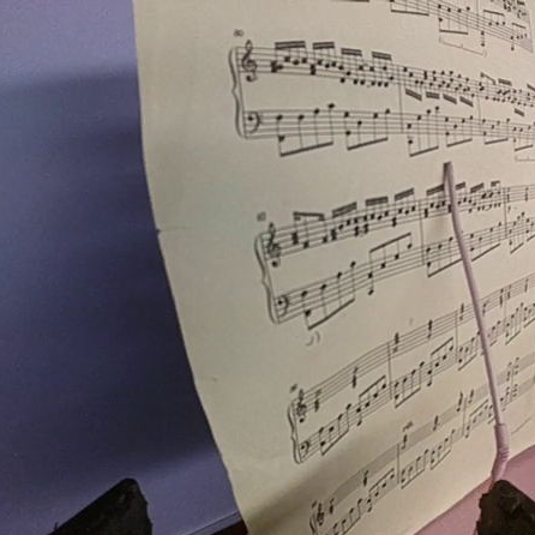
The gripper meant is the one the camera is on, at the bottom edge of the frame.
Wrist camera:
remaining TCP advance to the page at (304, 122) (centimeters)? 5.4
